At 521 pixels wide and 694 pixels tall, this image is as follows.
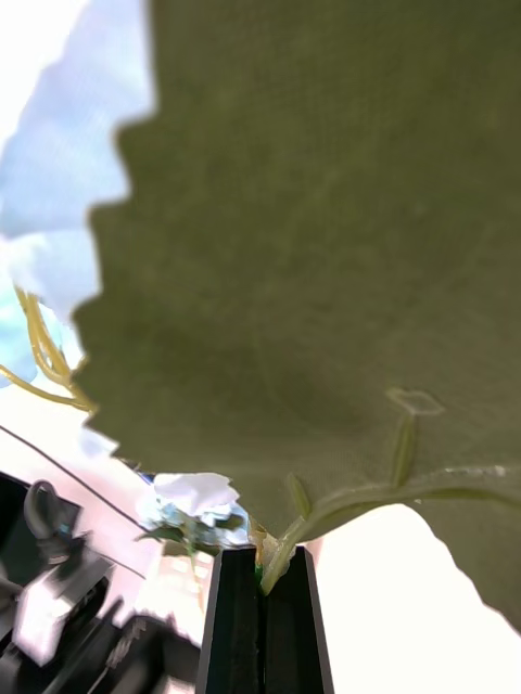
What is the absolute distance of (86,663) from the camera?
235 mm

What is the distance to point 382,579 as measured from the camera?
47.0 centimetres

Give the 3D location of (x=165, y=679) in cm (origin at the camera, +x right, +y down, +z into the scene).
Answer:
(-5.3, 19.5, 24.8)

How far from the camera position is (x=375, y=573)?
0.48 metres

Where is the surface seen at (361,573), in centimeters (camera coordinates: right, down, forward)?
(12.6, 26.5, 49.9)

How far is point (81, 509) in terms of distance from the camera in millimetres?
1972

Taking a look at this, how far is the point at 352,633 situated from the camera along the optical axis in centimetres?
47.1

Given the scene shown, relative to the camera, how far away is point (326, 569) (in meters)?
0.55

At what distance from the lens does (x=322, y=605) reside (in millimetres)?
523

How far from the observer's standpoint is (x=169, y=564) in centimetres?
72.7

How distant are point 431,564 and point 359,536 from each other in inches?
4.27

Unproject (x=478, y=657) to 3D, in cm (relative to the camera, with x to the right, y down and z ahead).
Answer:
(19.0, 26.4, 35.9)

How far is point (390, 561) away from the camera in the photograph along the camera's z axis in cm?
47.3
